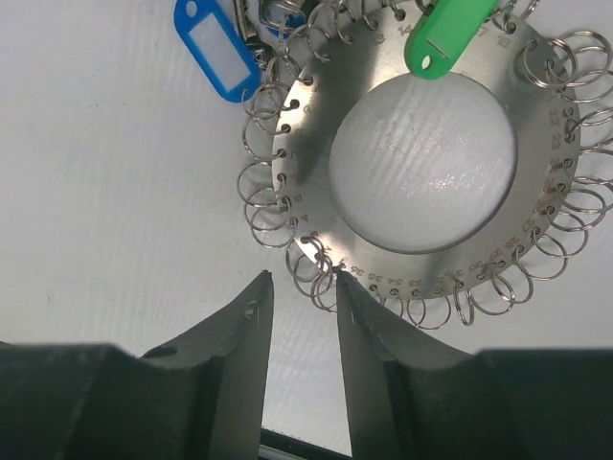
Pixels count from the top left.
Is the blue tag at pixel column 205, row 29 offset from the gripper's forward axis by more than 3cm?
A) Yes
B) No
A
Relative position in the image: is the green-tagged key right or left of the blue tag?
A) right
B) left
A
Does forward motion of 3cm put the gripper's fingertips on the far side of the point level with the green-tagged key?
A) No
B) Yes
A
